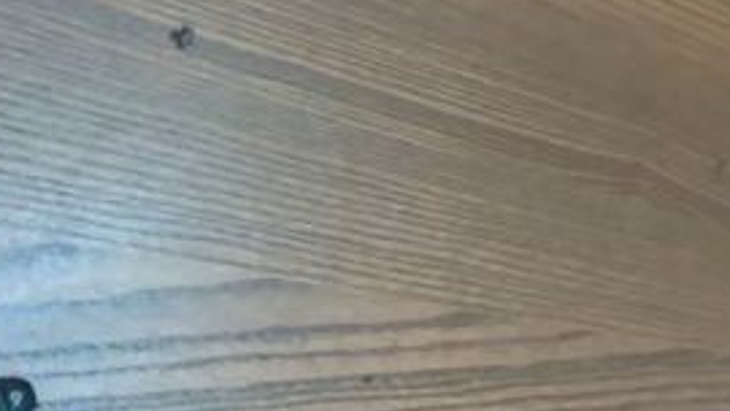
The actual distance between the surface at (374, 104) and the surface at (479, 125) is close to 63 mm.
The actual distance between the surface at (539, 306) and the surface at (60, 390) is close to 225 mm.
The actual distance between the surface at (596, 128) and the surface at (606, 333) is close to 115 mm.
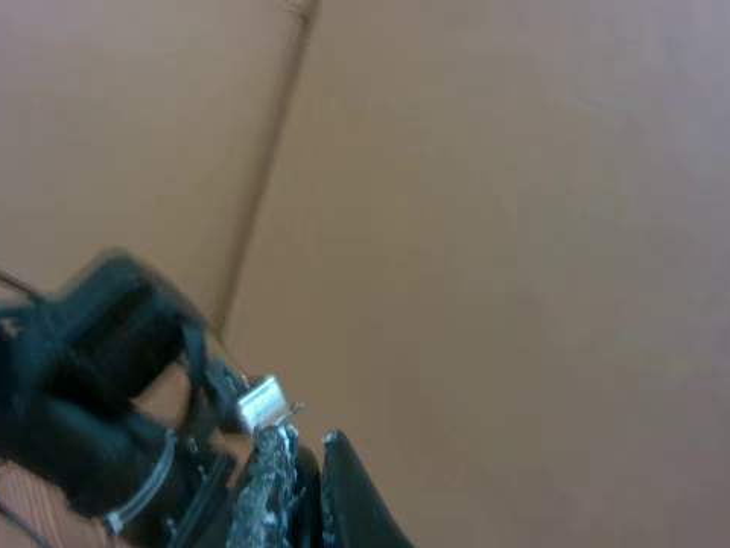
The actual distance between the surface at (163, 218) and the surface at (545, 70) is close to 664 mm.
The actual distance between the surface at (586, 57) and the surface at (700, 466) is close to 395 mm.
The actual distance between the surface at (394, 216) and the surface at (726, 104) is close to 366 mm.
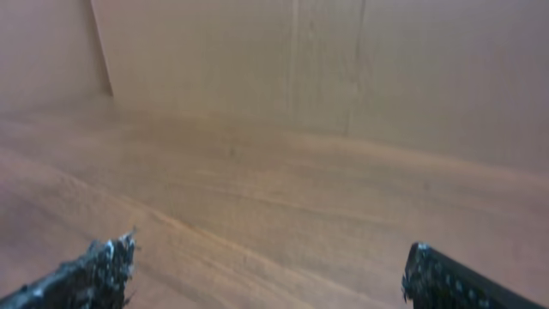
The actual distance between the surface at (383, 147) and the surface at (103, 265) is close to 578 mm.
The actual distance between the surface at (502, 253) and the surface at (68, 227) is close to 550 mm.
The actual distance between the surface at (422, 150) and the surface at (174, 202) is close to 476 mm.
